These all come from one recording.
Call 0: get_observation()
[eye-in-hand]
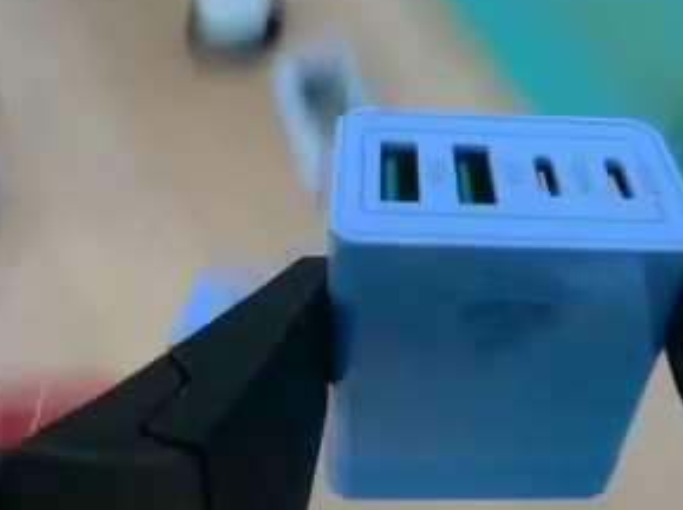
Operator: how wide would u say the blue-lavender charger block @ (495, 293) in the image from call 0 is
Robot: 4.1 cm.
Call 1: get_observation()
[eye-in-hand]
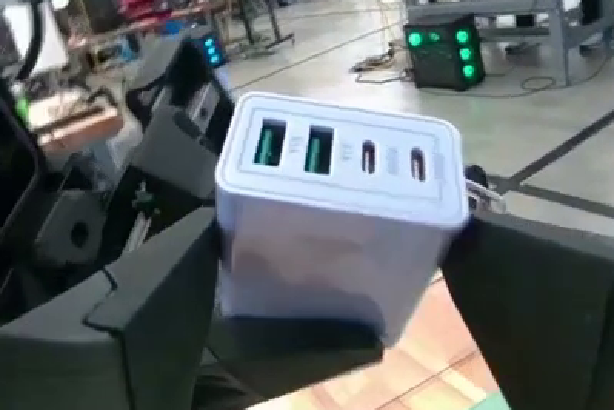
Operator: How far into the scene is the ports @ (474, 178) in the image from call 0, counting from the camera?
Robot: 9.6 cm.
